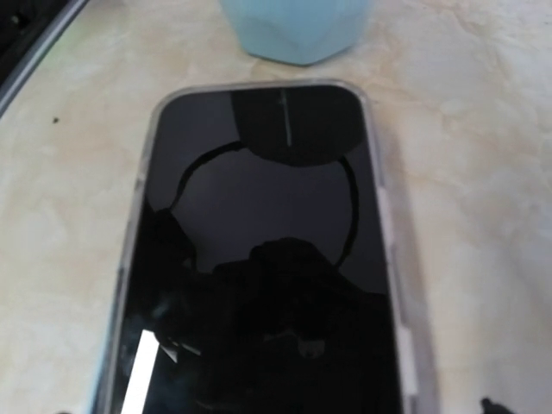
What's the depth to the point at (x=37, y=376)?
0.121 m
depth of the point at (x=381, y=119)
0.176 m
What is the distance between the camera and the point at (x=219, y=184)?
0.130 m
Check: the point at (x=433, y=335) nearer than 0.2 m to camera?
yes
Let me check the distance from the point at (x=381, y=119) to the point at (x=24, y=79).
0.179 m
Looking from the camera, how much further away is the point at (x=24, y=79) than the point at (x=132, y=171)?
0.040 m
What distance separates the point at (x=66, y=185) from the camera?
0.163 m
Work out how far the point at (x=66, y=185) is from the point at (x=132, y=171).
0.027 m
